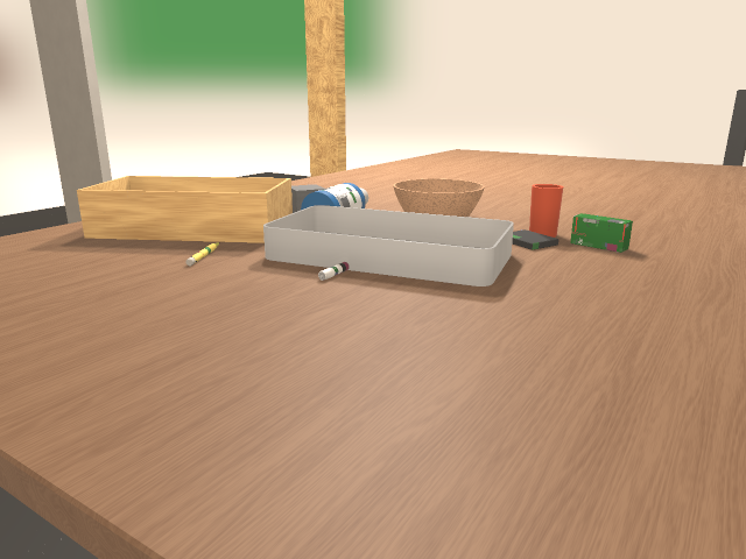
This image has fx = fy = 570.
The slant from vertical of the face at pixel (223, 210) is 0°.
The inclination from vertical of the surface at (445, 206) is 25°.
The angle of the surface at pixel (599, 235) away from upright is 0°.
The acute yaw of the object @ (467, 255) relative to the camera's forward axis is 68°.
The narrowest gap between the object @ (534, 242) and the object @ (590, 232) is 0.8 in.
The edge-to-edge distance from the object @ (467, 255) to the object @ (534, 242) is 1.4 in.
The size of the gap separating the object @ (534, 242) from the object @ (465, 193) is 3.5 in.
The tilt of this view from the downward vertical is 72°.
